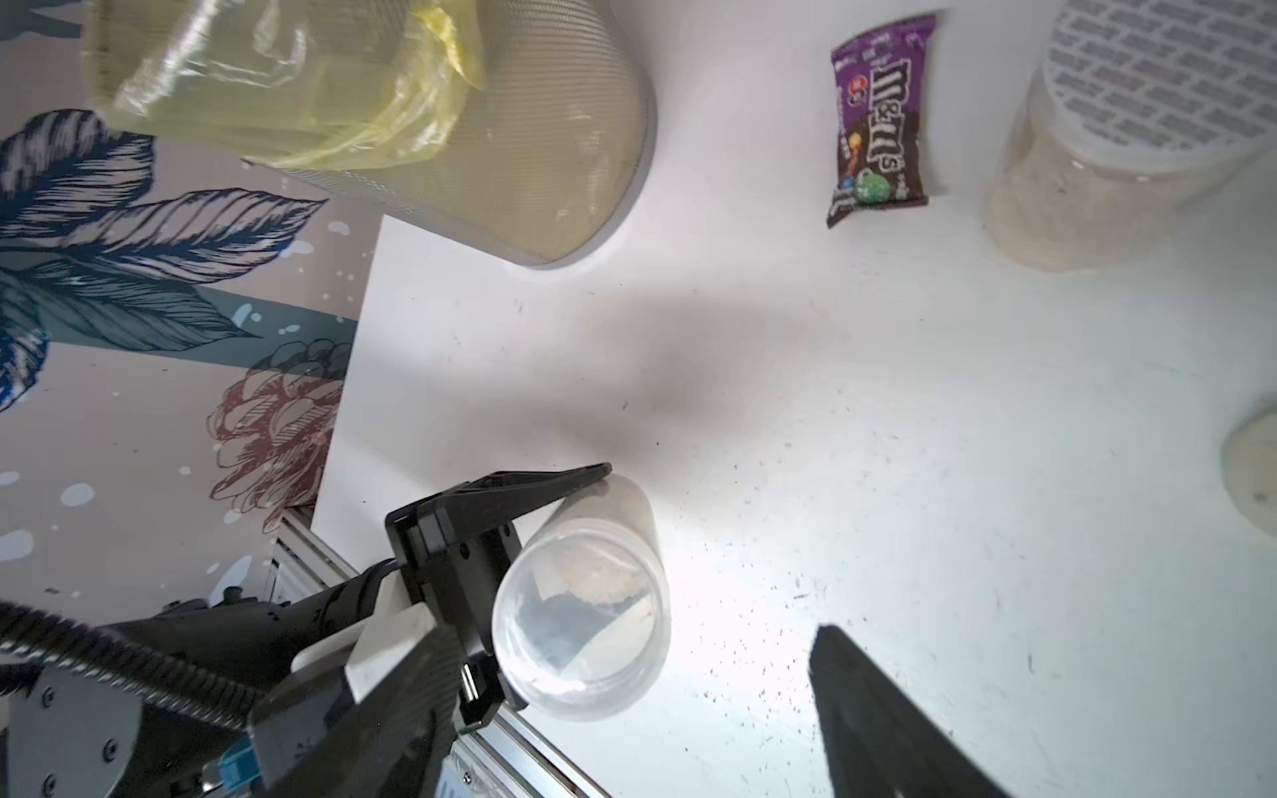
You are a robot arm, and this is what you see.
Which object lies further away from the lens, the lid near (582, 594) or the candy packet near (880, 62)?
the candy packet
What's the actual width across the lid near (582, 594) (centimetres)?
~5 centimetres
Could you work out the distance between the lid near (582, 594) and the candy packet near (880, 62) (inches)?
~14 inches
